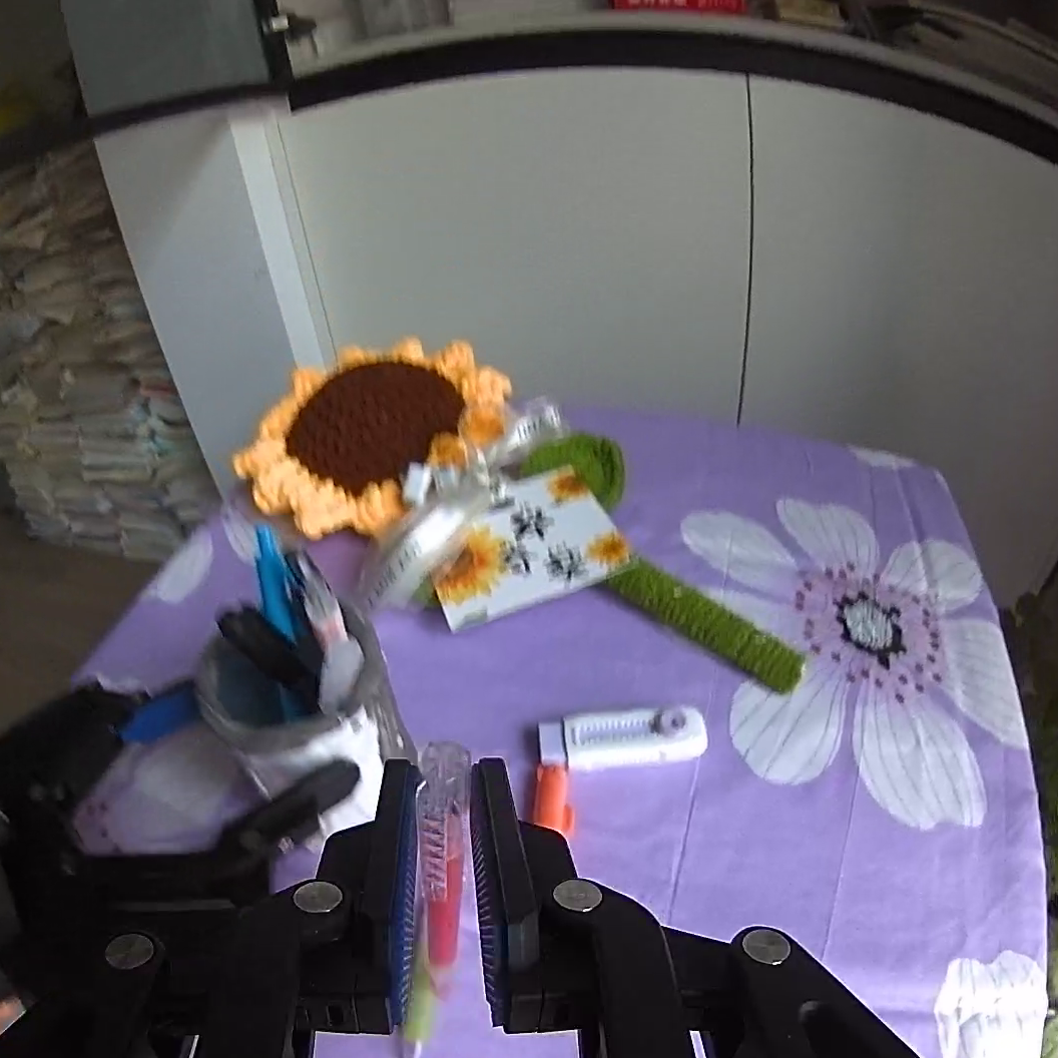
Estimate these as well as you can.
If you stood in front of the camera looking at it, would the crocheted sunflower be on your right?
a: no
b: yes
b
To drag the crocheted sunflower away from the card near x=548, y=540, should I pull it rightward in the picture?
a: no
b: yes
a
